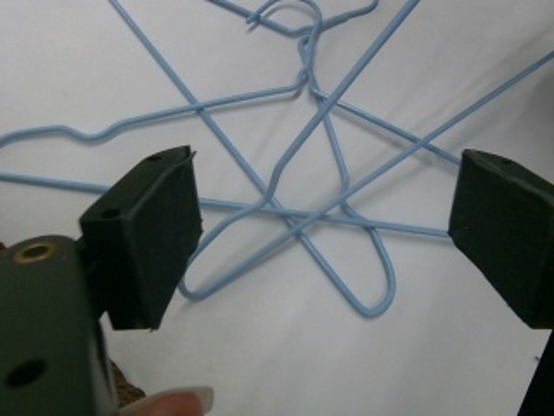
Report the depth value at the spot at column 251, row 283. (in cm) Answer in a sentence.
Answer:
From where the picture was taken, the spot at column 251, row 283 is about 22.1 centimeters away.
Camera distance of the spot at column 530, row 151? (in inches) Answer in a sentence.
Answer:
The depth of the spot at column 530, row 151 is 10.4 inches.
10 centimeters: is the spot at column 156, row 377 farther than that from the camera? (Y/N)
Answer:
Y
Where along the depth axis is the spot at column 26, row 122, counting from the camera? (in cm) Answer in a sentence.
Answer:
From the lens, the spot at column 26, row 122 is about 26.5 centimeters away.
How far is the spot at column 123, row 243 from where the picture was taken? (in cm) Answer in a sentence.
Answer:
In this image, the depth of the spot at column 123, row 243 is roughly 7.7 centimeters.
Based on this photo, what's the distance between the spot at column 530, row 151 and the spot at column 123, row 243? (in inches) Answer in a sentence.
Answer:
The vector from the spot at column 530, row 151 to the spot at column 123, row 243 has a length of 11.4 inches.
